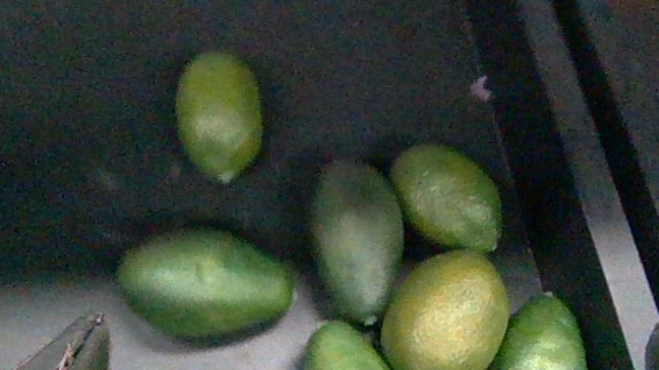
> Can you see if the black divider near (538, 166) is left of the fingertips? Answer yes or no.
No.
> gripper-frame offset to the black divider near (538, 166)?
12.6cm right, 12.4cm down, 29.0cm forward.
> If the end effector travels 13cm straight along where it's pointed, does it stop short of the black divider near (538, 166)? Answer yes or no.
Yes.
